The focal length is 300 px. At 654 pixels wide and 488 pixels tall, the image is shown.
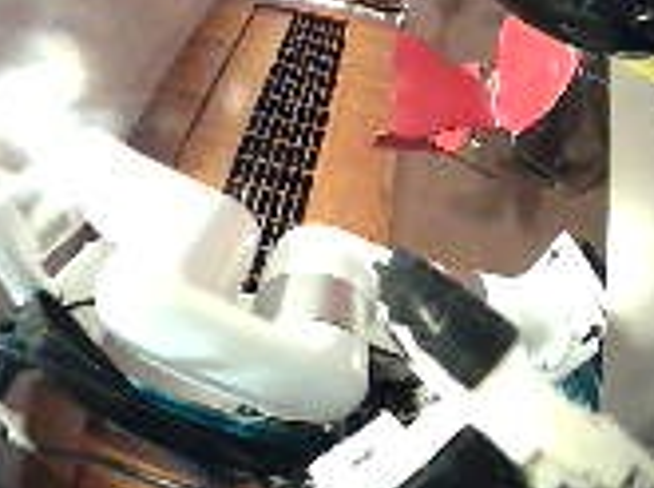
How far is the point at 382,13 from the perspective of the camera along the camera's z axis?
3768mm

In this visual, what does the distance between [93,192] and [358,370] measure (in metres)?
0.27

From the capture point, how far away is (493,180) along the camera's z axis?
151.5 cm

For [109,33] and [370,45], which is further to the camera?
[370,45]

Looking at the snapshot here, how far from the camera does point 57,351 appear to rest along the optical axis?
0.515ft

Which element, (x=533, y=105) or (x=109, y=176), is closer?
(x=109, y=176)

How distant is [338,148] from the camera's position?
10.286 feet

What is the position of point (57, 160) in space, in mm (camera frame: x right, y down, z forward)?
(-273, -70, 228)

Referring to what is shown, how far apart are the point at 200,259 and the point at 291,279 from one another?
73 millimetres

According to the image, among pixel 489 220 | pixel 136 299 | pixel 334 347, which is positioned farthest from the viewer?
pixel 489 220

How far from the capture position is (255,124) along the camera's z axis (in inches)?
120.57

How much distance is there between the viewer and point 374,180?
10.211 feet

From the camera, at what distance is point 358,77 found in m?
3.41

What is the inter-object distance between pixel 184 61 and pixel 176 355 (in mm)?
4030

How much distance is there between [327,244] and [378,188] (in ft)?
9.63

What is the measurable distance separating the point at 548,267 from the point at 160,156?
328.4cm

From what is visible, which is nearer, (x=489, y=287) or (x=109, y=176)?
(x=109, y=176)

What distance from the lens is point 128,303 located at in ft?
0.54

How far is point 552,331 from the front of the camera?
0.931 ft

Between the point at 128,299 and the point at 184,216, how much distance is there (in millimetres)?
76

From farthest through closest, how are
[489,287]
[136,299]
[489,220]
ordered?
[489,220], [489,287], [136,299]

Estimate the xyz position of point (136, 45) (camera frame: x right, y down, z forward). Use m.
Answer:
(-1.935, -1.936, 2.260)

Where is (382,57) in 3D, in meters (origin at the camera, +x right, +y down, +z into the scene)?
(0.803, -2.439, 3.535)
